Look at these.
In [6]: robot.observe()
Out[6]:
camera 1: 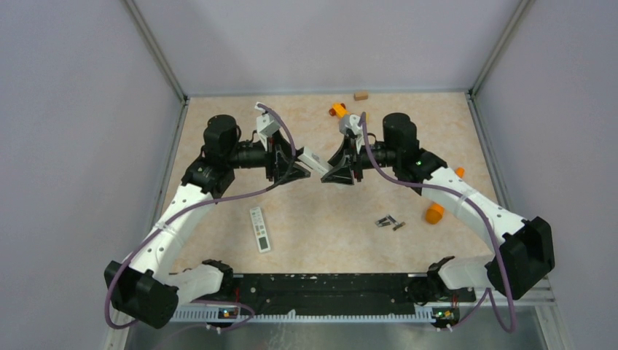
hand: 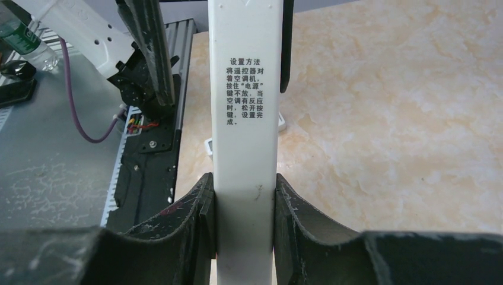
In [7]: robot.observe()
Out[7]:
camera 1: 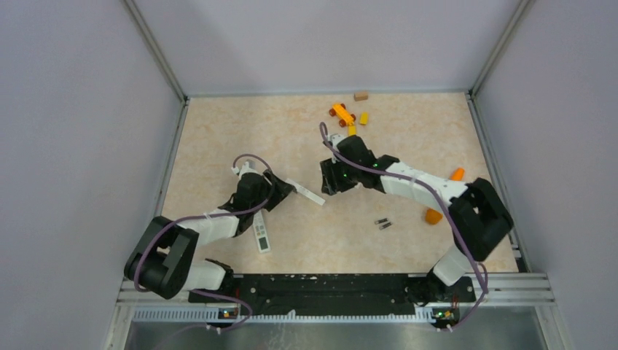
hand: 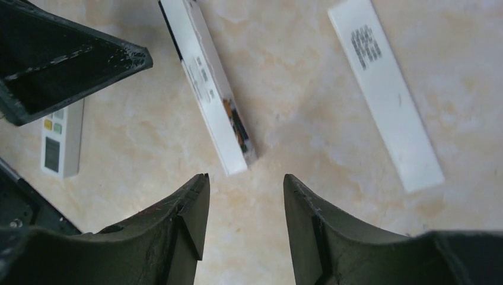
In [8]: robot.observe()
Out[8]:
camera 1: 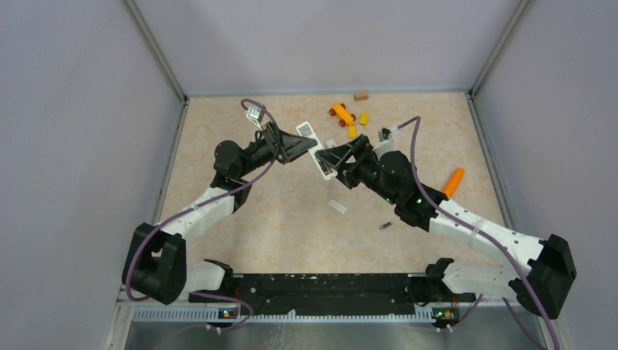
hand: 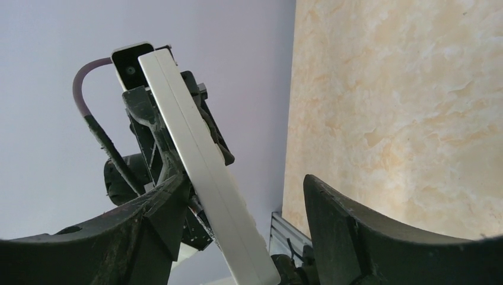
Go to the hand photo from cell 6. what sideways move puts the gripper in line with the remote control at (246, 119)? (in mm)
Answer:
right: 2
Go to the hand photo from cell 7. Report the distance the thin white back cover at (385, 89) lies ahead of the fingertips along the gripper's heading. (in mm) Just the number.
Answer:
73
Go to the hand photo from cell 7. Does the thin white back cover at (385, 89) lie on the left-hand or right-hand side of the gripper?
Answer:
right
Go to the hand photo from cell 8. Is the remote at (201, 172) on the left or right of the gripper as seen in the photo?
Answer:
left
